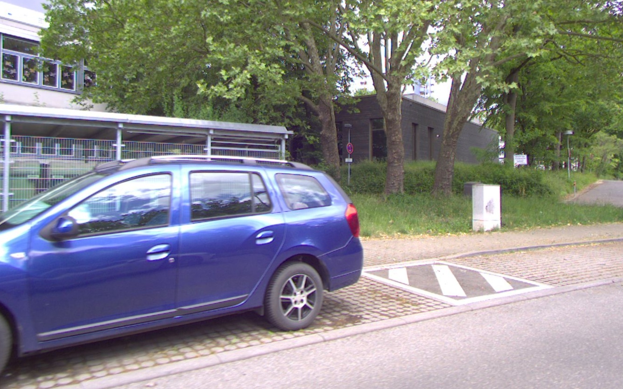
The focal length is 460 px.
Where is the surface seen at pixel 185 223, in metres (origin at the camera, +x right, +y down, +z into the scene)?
(-1.02, 0.22, 3.63)

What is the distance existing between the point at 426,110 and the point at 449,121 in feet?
68.1

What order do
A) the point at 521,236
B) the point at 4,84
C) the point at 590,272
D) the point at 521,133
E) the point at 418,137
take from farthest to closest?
the point at 418,137, the point at 521,133, the point at 4,84, the point at 521,236, the point at 590,272

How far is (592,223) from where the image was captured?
13.1 m

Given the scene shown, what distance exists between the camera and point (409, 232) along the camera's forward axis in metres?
10.3

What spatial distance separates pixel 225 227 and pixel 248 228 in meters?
0.20

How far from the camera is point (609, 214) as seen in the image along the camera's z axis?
49.9 ft

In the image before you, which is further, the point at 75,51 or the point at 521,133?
the point at 521,133

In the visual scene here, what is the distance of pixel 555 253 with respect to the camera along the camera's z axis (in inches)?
335

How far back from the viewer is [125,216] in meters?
4.47

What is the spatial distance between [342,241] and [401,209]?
373 inches

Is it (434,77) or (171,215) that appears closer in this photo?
(171,215)

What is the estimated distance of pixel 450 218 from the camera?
1200cm

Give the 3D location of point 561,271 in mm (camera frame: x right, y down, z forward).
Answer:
(3570, 1053, 7071)

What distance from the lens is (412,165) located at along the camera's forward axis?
1084 inches

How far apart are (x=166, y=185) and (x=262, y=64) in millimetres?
7408

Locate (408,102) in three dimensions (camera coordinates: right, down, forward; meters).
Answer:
(7.23, -6.72, 35.24)

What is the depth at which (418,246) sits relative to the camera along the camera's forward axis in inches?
341

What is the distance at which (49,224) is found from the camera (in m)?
2.90

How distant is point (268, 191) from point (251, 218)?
30cm

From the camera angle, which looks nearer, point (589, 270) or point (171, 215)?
point (171, 215)

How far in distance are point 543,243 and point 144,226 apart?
8459 mm

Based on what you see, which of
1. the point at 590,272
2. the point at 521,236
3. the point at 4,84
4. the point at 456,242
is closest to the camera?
the point at 590,272
